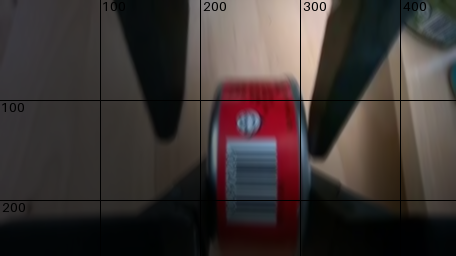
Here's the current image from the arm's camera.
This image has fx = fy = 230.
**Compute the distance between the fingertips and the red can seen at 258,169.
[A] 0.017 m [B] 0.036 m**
B

